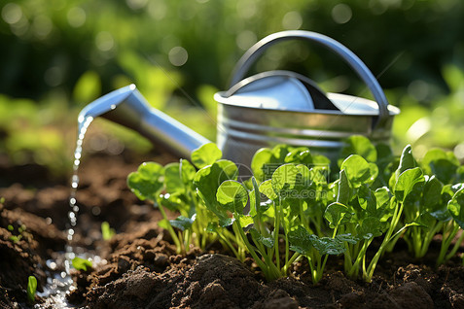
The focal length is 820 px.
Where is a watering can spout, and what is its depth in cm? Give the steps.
Location: (144, 120)
Opposite edges: (94, 100), (209, 142)
Apparent size = sqrt((209 - 94)^2 + (142 - 100)^2) = 122 px
True size: about 13.8 cm
Distance = focal length * true size / apparent size = 820 * 13.8 / 122 = 92.8 cm
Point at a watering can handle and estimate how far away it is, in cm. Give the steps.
Location: (324, 42)
Opposite edges: (252, 46), (380, 86)
Apparent size = sqrt((380 - 252)^2 + (86 - 46)^2) = 134 px
True size: about 14.3 cm
Distance = focal length * true size / apparent size = 820 * 14.3 / 134 = 87.5 cm
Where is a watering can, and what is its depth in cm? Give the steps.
Location: (263, 109)
Opposite edges: (79, 120), (397, 109)
Apparent size = sqrt((397 - 79)^2 + (120 - 109)^2) = 318 px
True size: about 34.8 cm
Distance = focal length * true size / apparent size = 820 * 34.8 / 318 = 89.7 cm
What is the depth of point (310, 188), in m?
0.766
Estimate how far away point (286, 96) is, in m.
0.894
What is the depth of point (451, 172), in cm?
86.8
